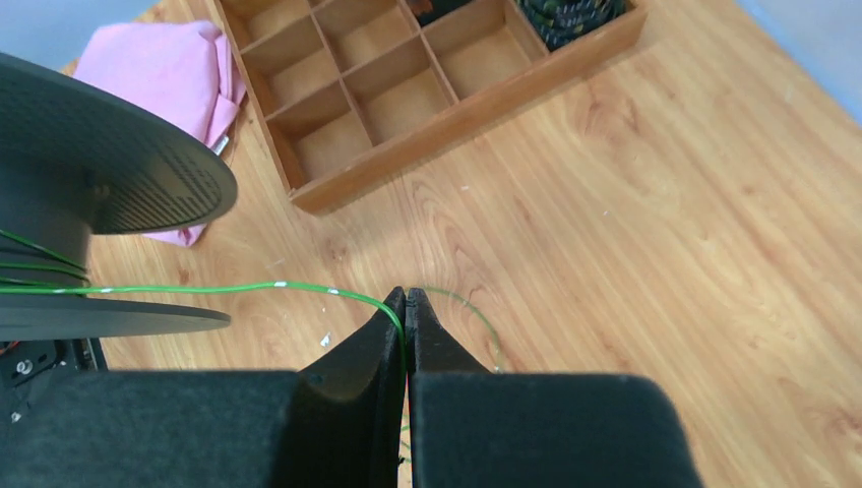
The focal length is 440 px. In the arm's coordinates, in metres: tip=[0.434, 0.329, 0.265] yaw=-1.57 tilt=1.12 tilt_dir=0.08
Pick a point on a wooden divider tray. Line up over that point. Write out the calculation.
Wooden divider tray: at (375, 86)
Going straight down, the gripper lands at: (469, 332)
Gap right in the picture ≈ -0.085 m
Gap up in the picture ≈ 0.237 m
Picture right, in the arm's axes = (cos(yaw), sin(yaw)) = (cos(-1.57), sin(-1.57)) = (0.001, -1.000)
Picture up, in the arm's axes = (-sin(yaw), cos(yaw)) = (1.000, 0.001)
Move = gap right * picture right + gap up * picture up = -0.085 * (0.001, -1.000) + 0.237 * (1.000, 0.001) = (0.237, 0.085) m
New position = tip + move = (0.434, 0.329) + (0.237, 0.085) = (0.671, 0.414) m
Length of the move = sqrt(0.237^2 + 0.085^2) = 0.252 m
Already lined up (within 0.02 m)? 0.252 >= 0.02, so no
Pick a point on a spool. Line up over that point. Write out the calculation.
Spool: at (106, 173)
Going straight down, the gripper lands at: (469, 332)
Gap right in the picture ≈ -0.123 m
Gap up in the picture ≈ 0.051 m
Picture right, in the arm's axes = (cos(yaw), sin(yaw)) = (cos(-1.57), sin(-1.57)) = (0.001, -1.000)
Picture up, in the arm's axes = (-sin(yaw), cos(yaw)) = (1.000, 0.001)
Move = gap right * picture right + gap up * picture up = -0.123 * (0.001, -1.000) + 0.051 * (1.000, 0.001) = (0.051, 0.123) m
New position = tip + move = (0.434, 0.329) + (0.051, 0.123) = (0.485, 0.452) m
Length of the move = sqrt(0.051^2 + 0.123^2) = 0.133 m
Already lined up (within 0.02 m)? 0.133 >= 0.02, so no
